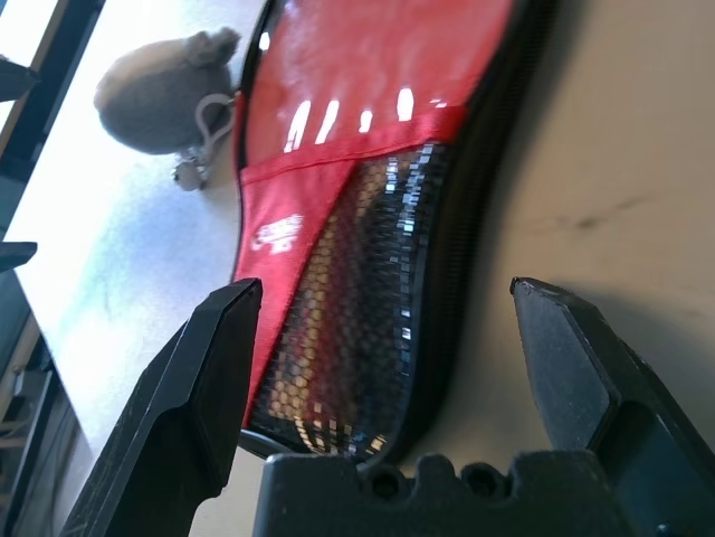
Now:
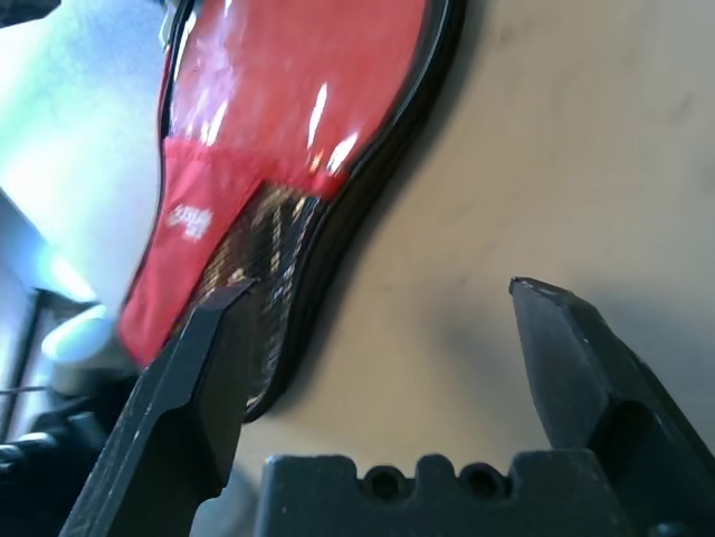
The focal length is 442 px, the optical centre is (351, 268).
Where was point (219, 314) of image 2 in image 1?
on the gripper
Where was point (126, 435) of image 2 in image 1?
on the gripper
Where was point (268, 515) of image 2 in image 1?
on the gripper
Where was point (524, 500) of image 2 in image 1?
on the gripper
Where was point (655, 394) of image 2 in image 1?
on the gripper
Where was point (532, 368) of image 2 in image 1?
on the gripper
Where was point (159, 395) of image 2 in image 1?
on the gripper
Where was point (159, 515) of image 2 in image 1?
on the gripper
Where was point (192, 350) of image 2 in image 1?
on the gripper
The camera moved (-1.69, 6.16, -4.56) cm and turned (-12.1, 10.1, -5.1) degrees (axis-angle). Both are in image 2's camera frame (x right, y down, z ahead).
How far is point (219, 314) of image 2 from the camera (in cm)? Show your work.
In image 1: it moves with the camera, so can't triangulate
Estimated depth ≈ 9.7 cm
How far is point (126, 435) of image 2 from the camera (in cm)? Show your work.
In image 1: it moves with the camera, so can't triangulate
Estimated depth ≈ 7.0 cm
